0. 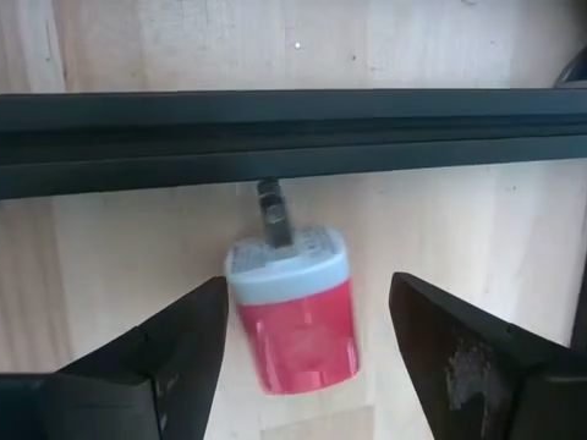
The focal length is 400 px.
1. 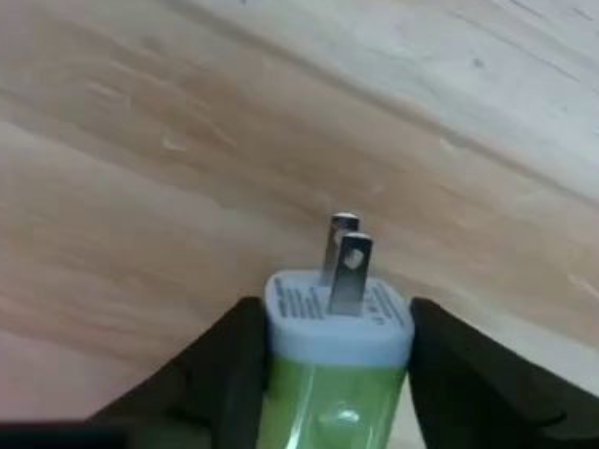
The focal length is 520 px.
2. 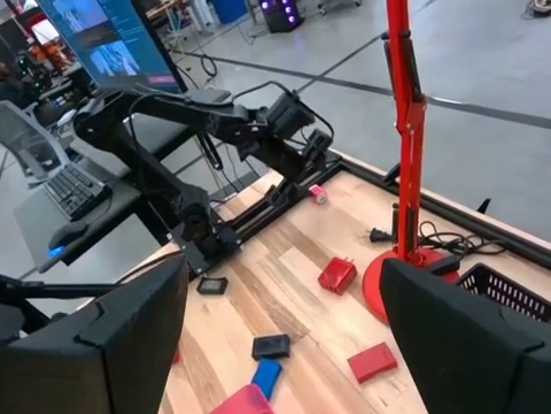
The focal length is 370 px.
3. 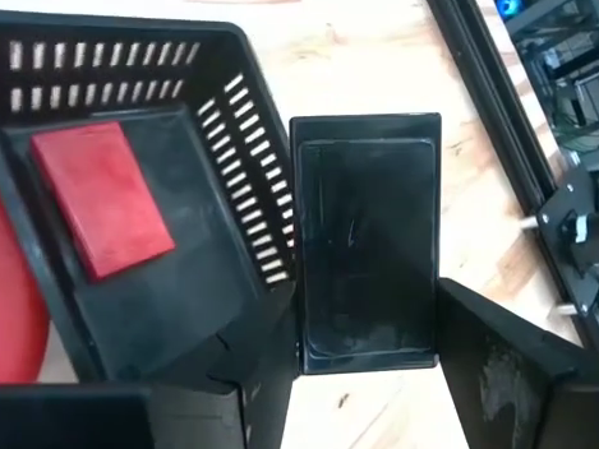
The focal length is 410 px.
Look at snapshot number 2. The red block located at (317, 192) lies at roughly 87 centimetres from the camera.
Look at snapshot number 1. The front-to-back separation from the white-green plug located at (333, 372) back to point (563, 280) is 4 centimetres.
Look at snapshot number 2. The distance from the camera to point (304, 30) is 497 centimetres.
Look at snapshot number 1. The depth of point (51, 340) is 11 centimetres.
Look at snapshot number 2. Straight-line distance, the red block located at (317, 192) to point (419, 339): 78 centimetres.
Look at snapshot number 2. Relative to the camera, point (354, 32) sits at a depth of 419 centimetres.
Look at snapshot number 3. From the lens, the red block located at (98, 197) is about 17 centimetres away.
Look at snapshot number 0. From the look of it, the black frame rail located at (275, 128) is 10 centimetres from the camera.
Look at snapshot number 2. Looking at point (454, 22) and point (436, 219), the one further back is point (454, 22).
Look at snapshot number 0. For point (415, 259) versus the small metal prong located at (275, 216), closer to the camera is the small metal prong located at (275, 216).
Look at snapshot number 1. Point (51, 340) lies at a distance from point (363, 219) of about 8 centimetres.
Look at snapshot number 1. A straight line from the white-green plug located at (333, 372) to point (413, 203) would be 5 centimetres long.
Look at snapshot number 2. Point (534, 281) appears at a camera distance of 56 centimetres.
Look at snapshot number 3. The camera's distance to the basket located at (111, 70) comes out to 18 centimetres.
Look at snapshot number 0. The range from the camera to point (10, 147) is 8 centimetres.
